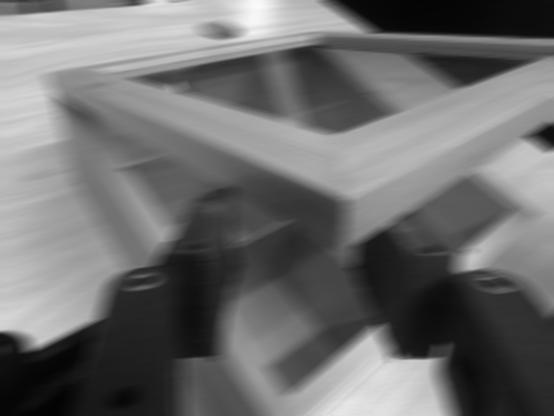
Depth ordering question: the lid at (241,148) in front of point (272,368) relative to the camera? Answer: Yes
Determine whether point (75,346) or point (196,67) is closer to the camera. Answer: Point (75,346)
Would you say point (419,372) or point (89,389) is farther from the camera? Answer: Point (419,372)
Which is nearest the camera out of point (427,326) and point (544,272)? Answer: Point (427,326)
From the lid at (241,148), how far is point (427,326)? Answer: 5.8 cm
